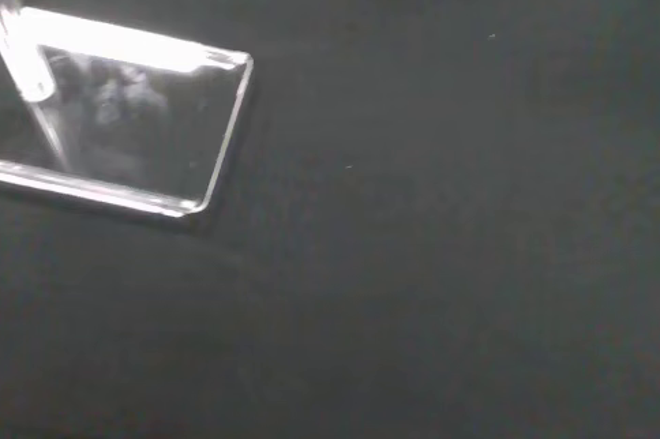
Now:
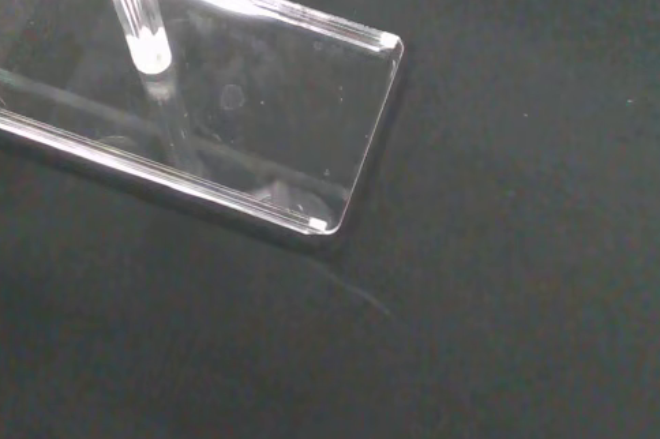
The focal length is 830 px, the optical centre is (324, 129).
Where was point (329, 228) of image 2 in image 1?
[196, 206]
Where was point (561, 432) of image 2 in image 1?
[395, 345]
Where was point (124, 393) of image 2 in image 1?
[26, 357]
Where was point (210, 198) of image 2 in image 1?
[93, 197]
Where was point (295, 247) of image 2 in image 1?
[170, 228]
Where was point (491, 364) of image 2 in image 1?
[336, 300]
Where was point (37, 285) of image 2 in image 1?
out of view
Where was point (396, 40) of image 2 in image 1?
[245, 56]
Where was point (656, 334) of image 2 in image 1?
[468, 262]
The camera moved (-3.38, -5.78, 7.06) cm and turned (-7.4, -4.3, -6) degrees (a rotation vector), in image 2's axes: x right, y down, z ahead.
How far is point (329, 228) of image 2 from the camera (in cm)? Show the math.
Same point in image 1: (196, 206)
Lens distortion: small
With the camera's turn undone = (196, 206) rotated by (7.4, 4.3, 6) degrees = (258, 88)
Shift in y = 88 − 228 = -140 px
Pixels from centre = 88 − 129 = -41 px
Depth = (focal length × move down − pixels from centre × move ahead) / shift = (830 × (-5.78) − (-41) × 7.06) / (-140) = (-4797.4 − (-289.46)) / (-140) = -4507.94 / (-140) = 32.2 cm
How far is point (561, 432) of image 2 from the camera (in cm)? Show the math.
Same point in image 1: (395, 345)
Lens distortion: small
With the camera's turn undone = (395, 345) rotated by (7.4, 4.3, 6) degrees = (439, 244)
Shift in y = 244 − 432 = -188 px
Pixels from centre = 244 − 129 = 115 px
Depth = (focal length × move down − pixels from centre × move ahead) / shift = (830 × (-5.78) − 115 × 7.06) / (-188) = (-4797.4 − 811.9) / (-188) = -5609.3 / (-188) = 29.8 cm
